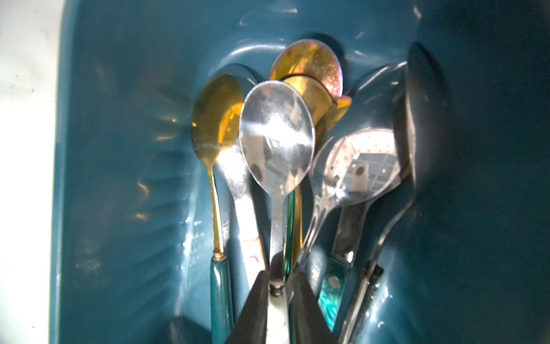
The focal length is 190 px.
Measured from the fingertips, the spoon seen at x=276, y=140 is 6.4 cm away.
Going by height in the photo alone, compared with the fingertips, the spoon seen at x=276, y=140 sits higher.
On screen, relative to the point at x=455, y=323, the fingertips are higher.
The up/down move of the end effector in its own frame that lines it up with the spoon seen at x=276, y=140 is 6.1 cm up.
